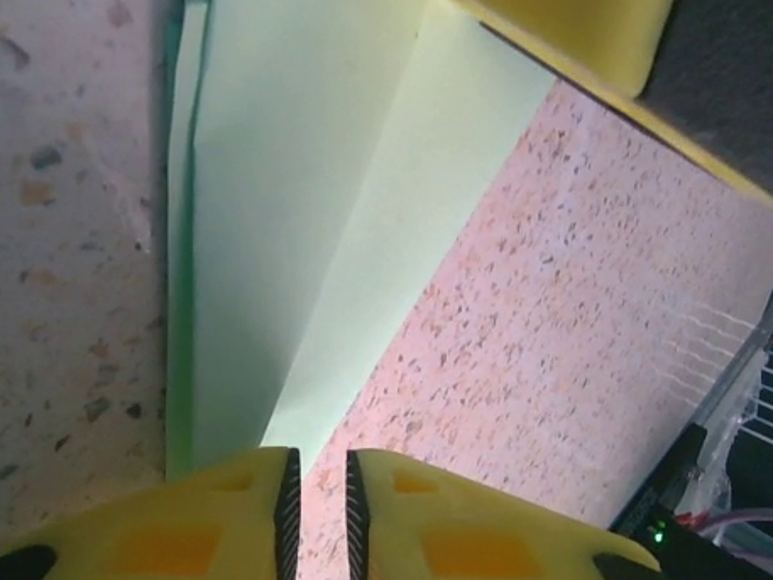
[INFO] range to the mint-green paper sheet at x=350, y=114 from gripper tips: 5.1 cm.
